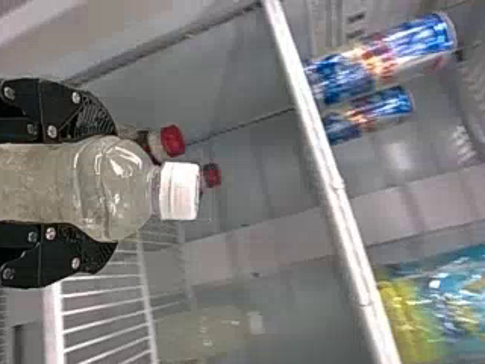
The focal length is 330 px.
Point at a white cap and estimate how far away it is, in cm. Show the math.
Pixel: (181, 173)
Endpoints: (179, 163), (179, 219)
Span in the image = 219 - 163 = 56 px
Actual span ~ 2.7 cm
Distance from the camera = focal length * actual span / span in the image = 330 * 2.7 / 56 = 15.9 cm
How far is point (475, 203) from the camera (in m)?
0.506
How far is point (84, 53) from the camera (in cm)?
39.2
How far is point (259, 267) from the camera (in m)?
0.592
